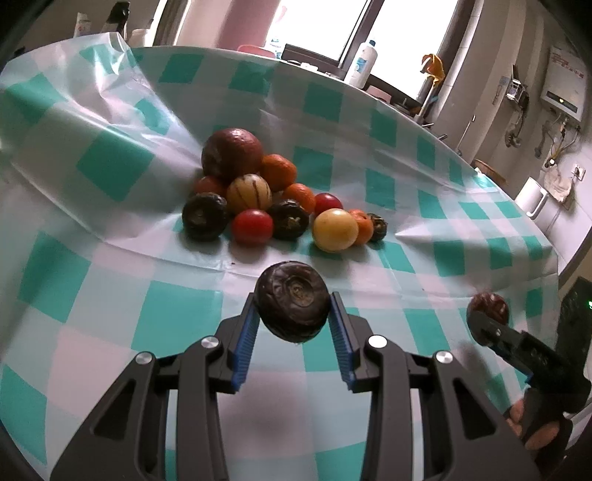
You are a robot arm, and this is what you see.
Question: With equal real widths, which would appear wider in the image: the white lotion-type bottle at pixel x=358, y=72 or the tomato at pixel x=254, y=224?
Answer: the tomato

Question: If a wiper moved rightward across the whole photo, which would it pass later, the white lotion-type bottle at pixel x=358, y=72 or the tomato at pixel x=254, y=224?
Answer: the white lotion-type bottle

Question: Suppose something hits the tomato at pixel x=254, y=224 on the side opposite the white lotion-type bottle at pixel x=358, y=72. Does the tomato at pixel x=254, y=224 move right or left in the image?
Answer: right

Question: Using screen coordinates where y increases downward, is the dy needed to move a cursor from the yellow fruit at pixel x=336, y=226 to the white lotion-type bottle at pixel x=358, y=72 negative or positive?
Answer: negative

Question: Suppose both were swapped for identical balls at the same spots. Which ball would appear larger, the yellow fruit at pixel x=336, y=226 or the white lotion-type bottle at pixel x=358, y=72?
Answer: the yellow fruit

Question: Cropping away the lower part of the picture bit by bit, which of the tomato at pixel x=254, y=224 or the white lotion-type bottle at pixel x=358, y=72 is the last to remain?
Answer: the white lotion-type bottle

